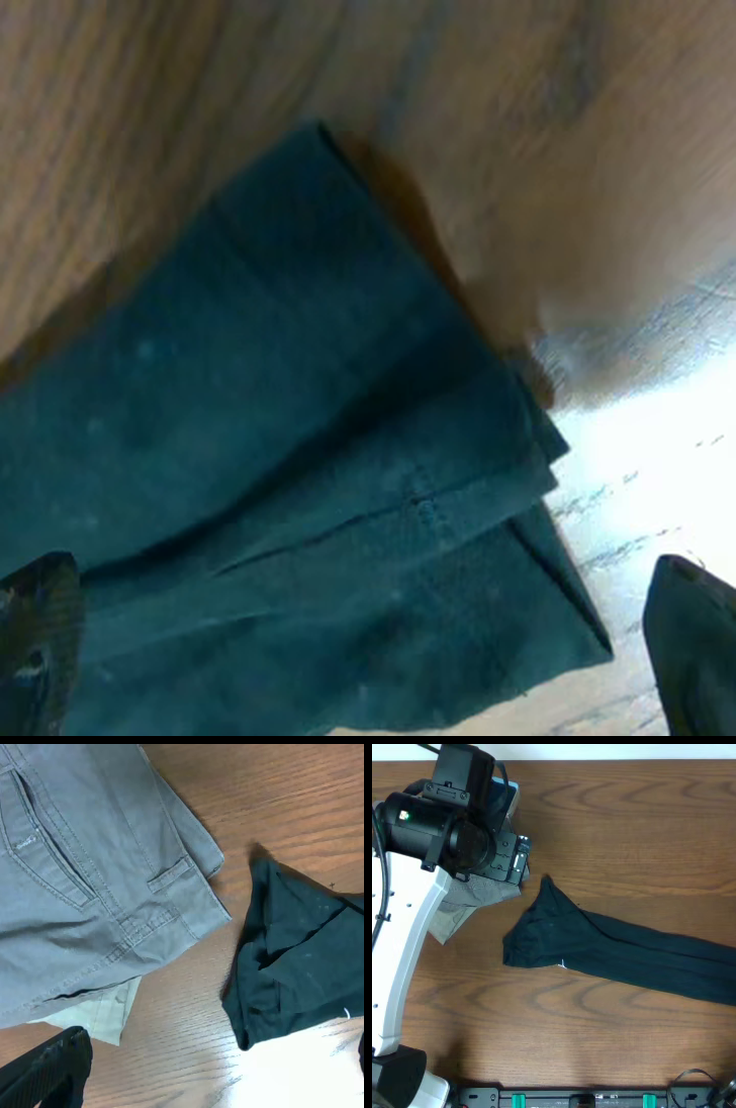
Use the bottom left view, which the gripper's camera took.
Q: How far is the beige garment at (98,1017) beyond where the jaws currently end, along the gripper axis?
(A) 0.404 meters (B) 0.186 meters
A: B
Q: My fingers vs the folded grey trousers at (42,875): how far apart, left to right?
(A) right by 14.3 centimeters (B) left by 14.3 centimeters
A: B
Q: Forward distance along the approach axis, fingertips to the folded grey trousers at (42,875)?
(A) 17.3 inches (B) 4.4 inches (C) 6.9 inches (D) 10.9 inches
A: C
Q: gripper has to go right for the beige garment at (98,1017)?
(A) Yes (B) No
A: B
